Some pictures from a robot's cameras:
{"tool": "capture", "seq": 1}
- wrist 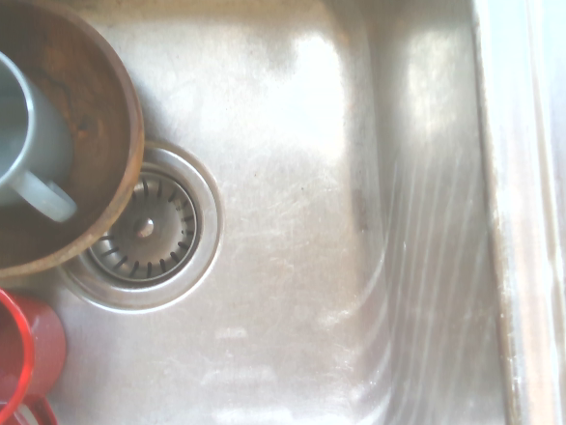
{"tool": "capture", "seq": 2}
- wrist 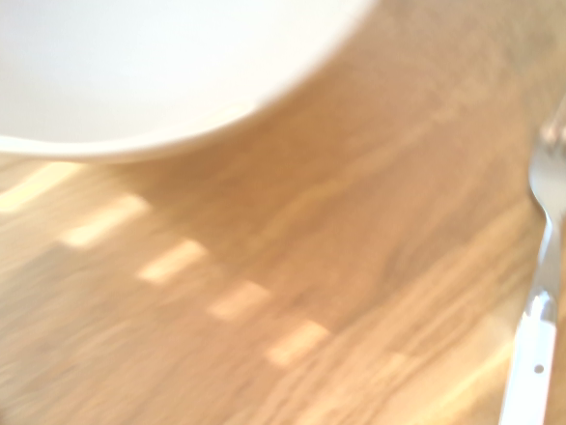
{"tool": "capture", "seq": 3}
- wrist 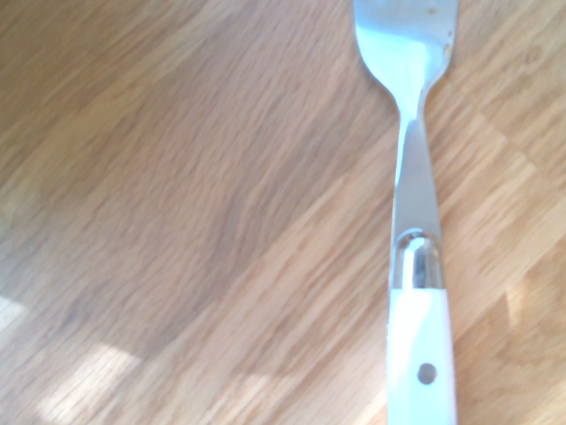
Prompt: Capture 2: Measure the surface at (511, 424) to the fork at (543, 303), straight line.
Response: The real-world distance between the surface at (511, 424) and the fork at (543, 303) is approximately 5.1 centimetres.

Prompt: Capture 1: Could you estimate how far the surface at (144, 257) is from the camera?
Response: The surface at (144, 257) is at a depth of 40.6 centimetres.

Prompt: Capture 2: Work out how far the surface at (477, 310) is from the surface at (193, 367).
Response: The direct distance between the surface at (477, 310) and the surface at (193, 367) works out to 11.9 centimetres.

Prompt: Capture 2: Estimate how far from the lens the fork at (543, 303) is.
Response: From the lens, the fork at (543, 303) is about 24.6 centimetres away.

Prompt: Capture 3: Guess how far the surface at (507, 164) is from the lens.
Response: The distance from the camera to the surface at (507, 164) is 14.8 centimetres.

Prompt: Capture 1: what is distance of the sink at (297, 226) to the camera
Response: The distance from the camera to the sink at (297, 226) comes out to 40.2 centimetres.

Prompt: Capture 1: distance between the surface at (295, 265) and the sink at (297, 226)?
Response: Measured point to point, the surface at (295, 265) and the sink at (297, 226) are 2.7 centimetres apart.

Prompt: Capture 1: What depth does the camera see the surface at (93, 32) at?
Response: The surface at (93, 32) is at a depth of 35.6 centimetres.

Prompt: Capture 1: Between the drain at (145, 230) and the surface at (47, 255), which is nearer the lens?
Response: Between the drain at (145, 230) and the surface at (47, 255), the nearer to the camera turns out to be the surface at (47, 255).

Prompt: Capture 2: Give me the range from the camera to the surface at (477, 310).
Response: The surface at (477, 310) is at a depth of 24.5 centimetres.

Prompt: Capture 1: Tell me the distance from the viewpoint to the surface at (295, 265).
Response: Along the camera's viewing axis, the surface at (295, 265) is 40.0 centimetres out.

